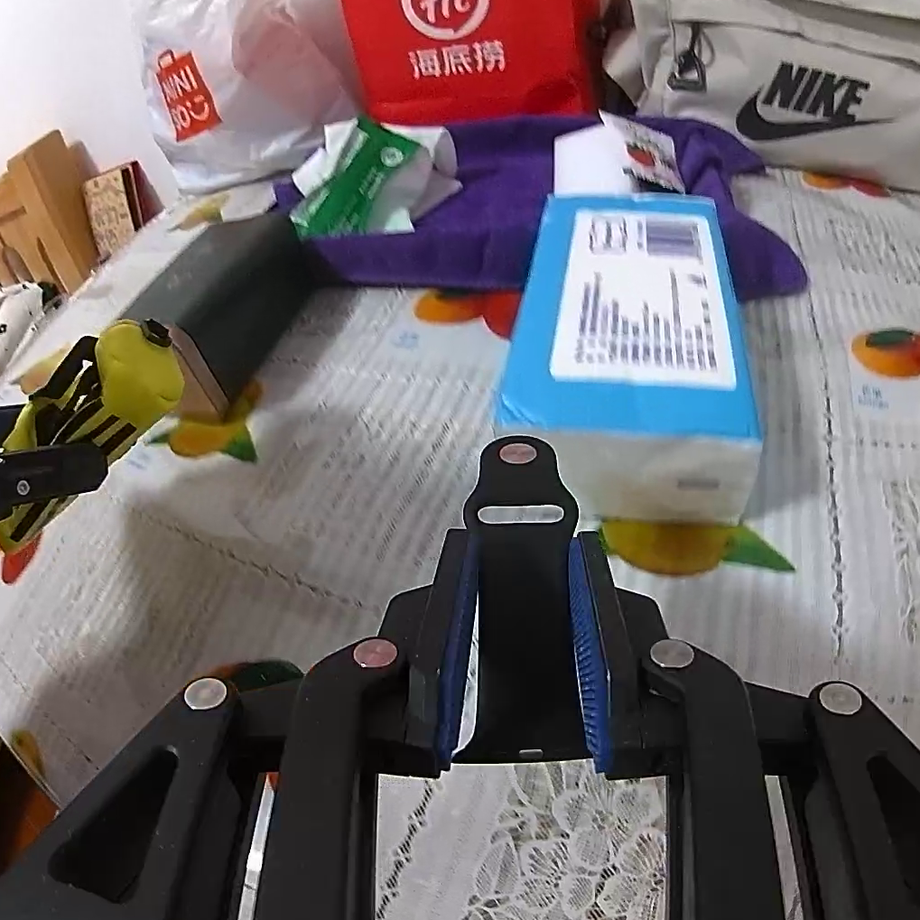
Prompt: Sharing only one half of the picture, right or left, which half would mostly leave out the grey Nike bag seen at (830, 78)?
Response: left

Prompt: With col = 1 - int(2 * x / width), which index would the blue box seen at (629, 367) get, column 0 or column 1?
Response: column 0

